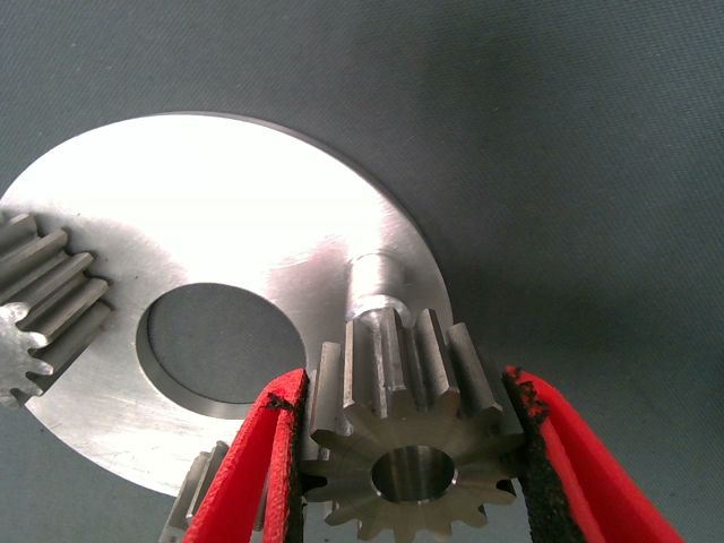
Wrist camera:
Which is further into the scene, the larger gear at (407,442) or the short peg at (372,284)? The short peg
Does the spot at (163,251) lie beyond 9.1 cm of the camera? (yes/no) Yes
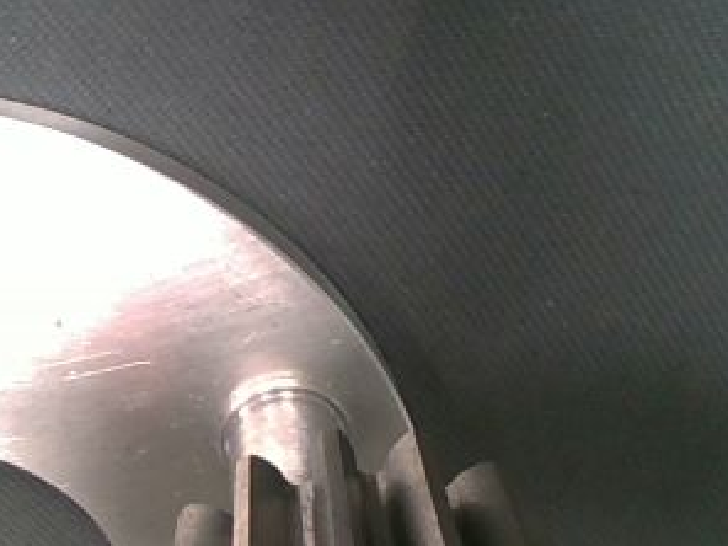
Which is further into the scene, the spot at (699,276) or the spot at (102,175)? The spot at (699,276)
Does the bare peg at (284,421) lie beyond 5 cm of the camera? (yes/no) Yes
